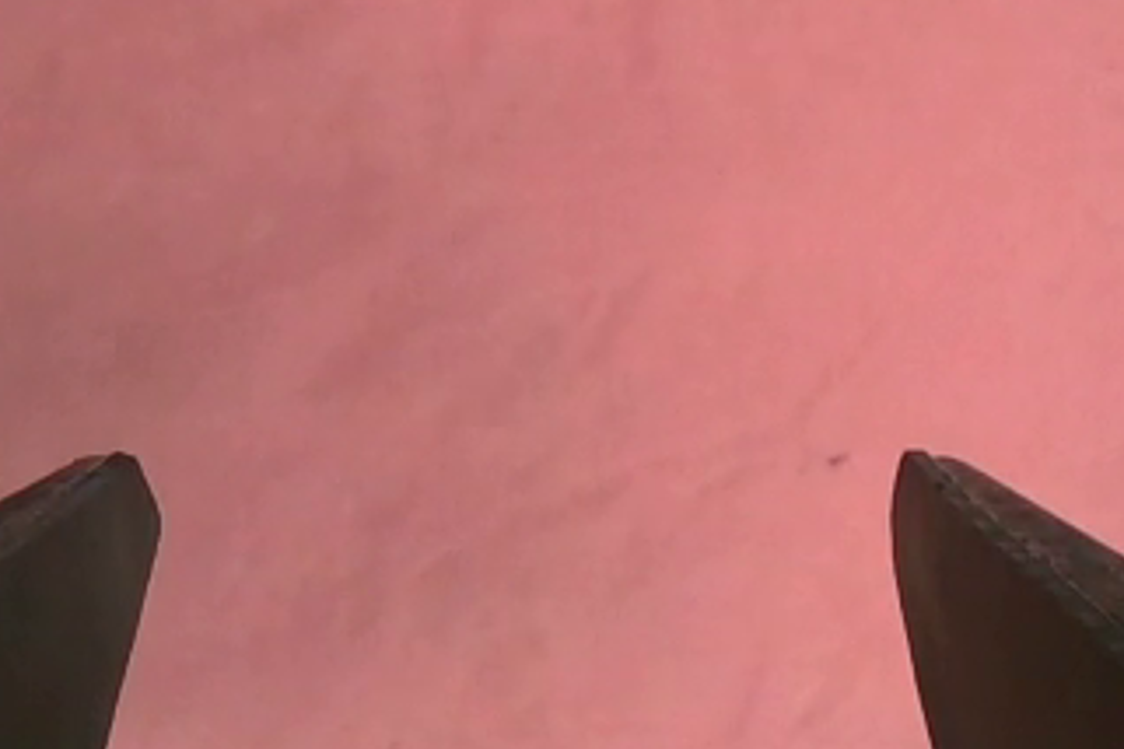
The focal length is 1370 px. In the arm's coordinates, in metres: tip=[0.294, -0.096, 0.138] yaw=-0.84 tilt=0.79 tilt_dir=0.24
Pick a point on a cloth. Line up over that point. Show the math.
Cloth: pixel (512, 26)
Spot straight below the gripper: (259, 292)
Offset right in the picture ≈ 0.051 m
Offset up in the picture ≈ 0.050 m
Picture right, in the arm's axes = (cos(yaw), sin(yaw)) = (cos(-0.84), sin(-0.84)) = (0.667, -0.745)
Picture up, in the arm's axes = (-sin(yaw), cos(yaw)) = (0.745, 0.667)
Move = offset right * picture right + offset up * picture up = 0.051 * (0.667, -0.745) + 0.050 * (0.745, 0.667) = (0.071, -0.005) m
Target = tip + move = (0.294, -0.096) + (0.071, -0.005) = (0.365, -0.101) m
Distance to move = sqrt(0.071^2 + (-0.005)^2) = 0.071 m
Lined up before the move (within 0.02 m)? 0.071 >= 0.02, so no
